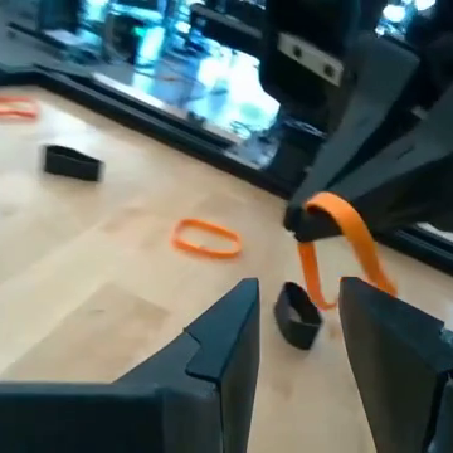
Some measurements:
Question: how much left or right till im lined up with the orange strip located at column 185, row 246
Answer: Probably 7.5 centimetres to the left.

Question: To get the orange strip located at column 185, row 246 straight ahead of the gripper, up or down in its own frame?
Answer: It's down in the gripper's frame.

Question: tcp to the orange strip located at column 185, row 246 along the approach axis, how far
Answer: Around 22.9 centimetres forward.

